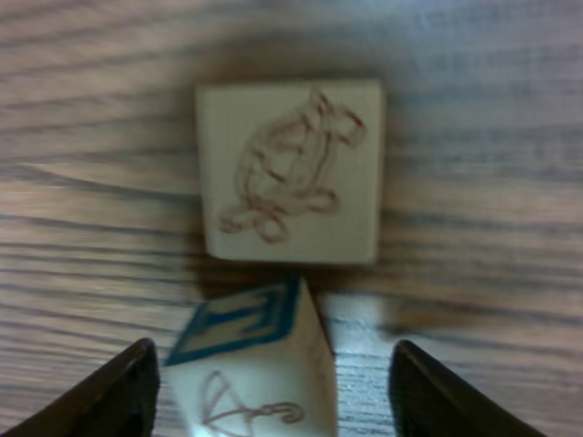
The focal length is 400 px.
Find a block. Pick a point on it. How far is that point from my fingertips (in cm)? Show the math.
Where the fingertips would meet: pixel (271, 361), depth ≈ 9.5 cm
Block: pixel (290, 134), depth ≈ 6.3 cm
Ahead = object depth − fingertip depth = 6.3 − 9.5 = -3.2 cm
Right of the fingertips ≈ 0.3 cm
Down from the fingertips ≈ -4.8 cm
Distance = √(ahead² + right² + down²) = √((-3.2)² + 0.3² + (-4.8)²) = 5.8 cm
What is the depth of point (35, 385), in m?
0.127
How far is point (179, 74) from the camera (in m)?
0.093
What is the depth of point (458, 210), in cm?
9.3
